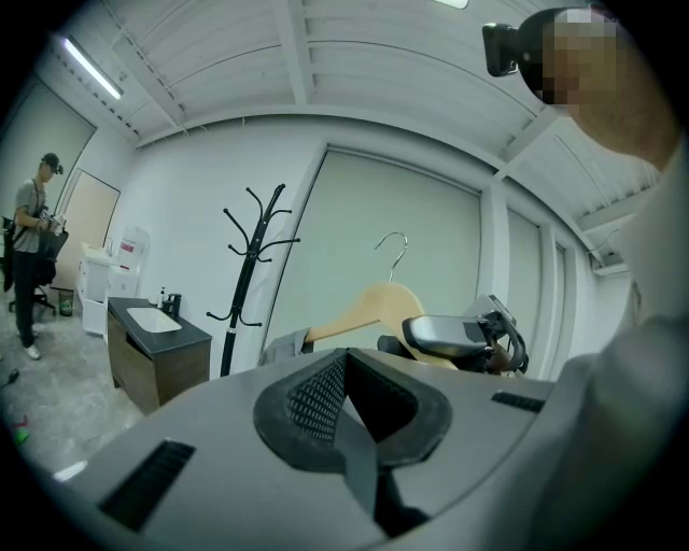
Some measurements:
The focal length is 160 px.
### how far away is the surface at (269, 297) from the camera in this shot
107.6 centimetres

### From the camera, how far is the surface at (341, 170)?
126.8 centimetres

### At which pixel can you see the rack, and how far away, in cm?
(251, 258), 71.1 centimetres

